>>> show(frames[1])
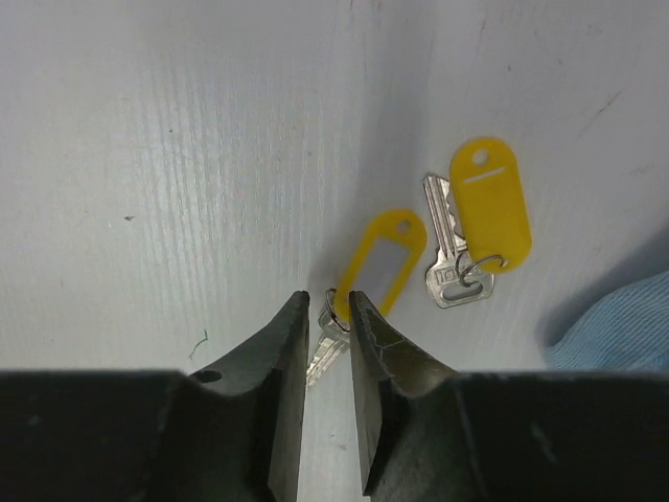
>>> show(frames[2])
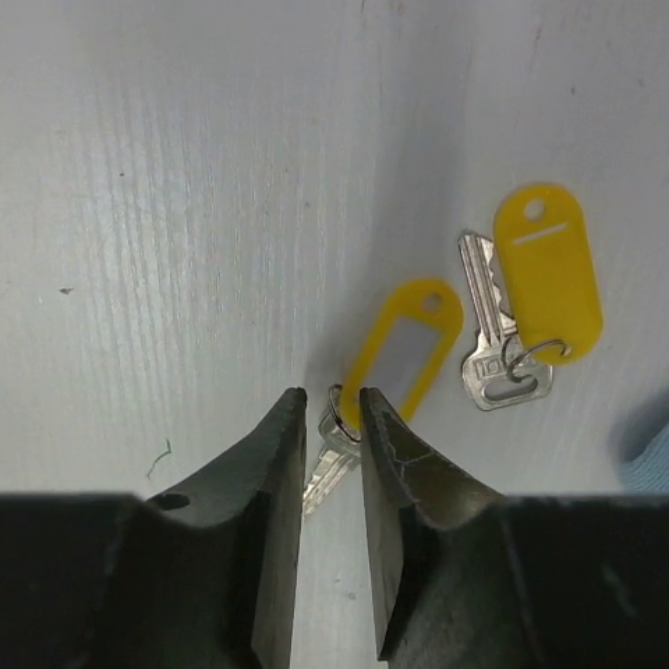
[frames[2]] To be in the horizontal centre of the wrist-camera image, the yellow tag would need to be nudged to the left.
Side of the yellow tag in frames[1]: right.
